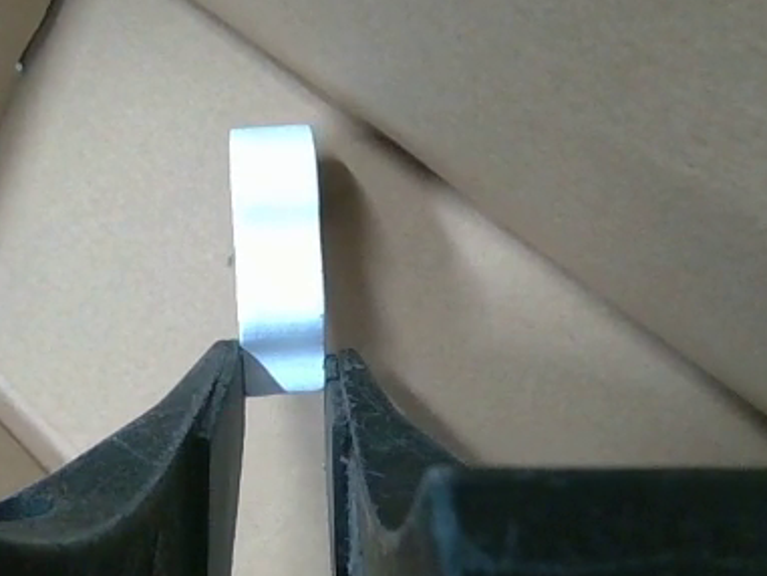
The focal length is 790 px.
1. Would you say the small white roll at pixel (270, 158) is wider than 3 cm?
No
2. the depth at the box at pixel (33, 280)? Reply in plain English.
About 21.6 cm.
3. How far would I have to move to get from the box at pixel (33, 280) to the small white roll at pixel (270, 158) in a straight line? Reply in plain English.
Roughly 10.4 cm in a straight line.
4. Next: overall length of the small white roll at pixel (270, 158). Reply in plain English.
4.8 cm, roughly.
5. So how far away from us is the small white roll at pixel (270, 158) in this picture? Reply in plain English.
Roughly 14.2 cm from the viewpoint.
